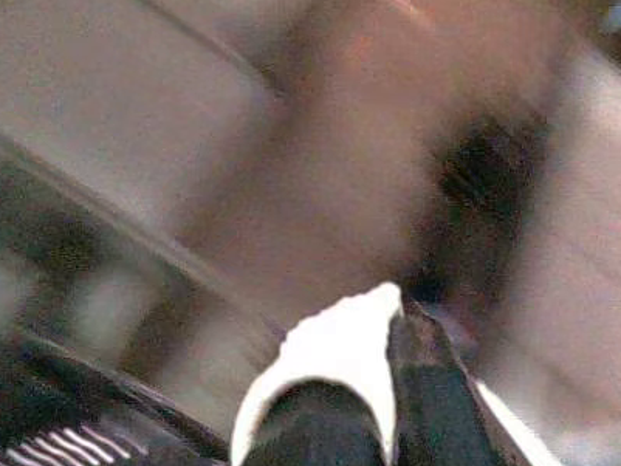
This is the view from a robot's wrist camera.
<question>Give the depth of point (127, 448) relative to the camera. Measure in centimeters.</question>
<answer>~53.2 cm.</answer>
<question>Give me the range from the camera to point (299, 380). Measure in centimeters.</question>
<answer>~7.3 cm.</answer>
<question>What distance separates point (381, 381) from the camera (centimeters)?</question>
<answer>~7.2 cm.</answer>
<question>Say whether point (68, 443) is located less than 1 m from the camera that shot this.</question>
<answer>Yes.</answer>
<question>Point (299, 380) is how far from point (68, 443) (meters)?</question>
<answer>~0.524 m.</answer>
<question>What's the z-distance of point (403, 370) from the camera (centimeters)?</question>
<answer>~7.1 cm.</answer>
